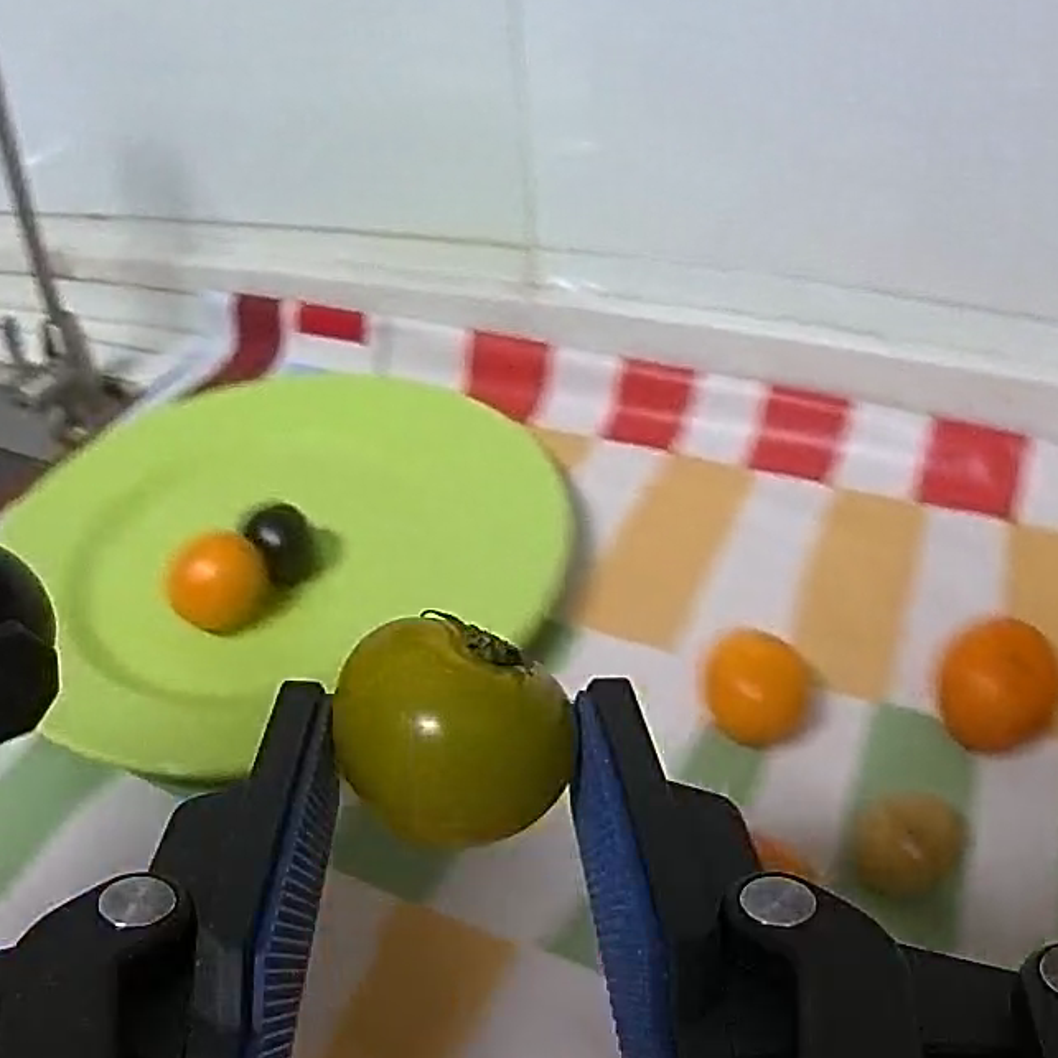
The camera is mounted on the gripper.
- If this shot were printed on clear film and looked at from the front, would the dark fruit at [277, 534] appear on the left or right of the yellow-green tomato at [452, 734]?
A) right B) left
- B
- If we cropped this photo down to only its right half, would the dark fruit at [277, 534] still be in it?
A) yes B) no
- B
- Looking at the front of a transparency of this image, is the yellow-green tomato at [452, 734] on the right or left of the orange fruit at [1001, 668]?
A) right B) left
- B
